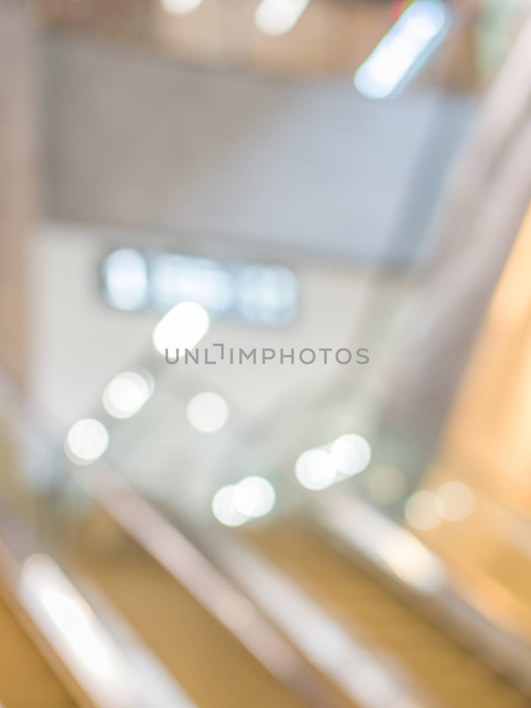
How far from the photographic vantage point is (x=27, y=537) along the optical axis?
305 centimetres

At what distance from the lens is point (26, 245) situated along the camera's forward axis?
22.9 ft

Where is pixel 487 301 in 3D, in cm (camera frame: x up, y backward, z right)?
(28, -417, 118)

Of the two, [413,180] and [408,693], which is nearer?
[408,693]

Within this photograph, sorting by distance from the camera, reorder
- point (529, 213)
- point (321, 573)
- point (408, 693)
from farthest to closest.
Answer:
point (529, 213) → point (321, 573) → point (408, 693)

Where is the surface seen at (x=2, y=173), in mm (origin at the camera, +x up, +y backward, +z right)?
(1555, -6770, -2265)

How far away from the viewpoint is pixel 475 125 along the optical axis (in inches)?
266

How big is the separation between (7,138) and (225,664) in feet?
18.4

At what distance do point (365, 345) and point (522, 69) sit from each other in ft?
7.52

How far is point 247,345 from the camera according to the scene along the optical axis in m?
8.37

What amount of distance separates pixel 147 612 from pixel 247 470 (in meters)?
1.18

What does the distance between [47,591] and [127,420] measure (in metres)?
1.80

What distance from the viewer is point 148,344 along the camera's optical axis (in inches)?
318

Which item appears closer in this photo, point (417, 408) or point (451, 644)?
point (451, 644)

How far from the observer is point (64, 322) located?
776cm

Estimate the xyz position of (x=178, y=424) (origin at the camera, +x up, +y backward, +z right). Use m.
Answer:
(-0.38, -4.20, -0.46)

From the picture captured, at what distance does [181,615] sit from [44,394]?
5724 mm

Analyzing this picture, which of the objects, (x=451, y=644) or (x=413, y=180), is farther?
(x=413, y=180)

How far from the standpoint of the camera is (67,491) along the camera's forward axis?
11.1ft

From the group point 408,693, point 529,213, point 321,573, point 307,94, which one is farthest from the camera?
point 307,94

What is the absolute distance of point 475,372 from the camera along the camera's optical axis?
4105mm

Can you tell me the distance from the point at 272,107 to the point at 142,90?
3.89 feet

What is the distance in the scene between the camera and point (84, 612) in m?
2.39
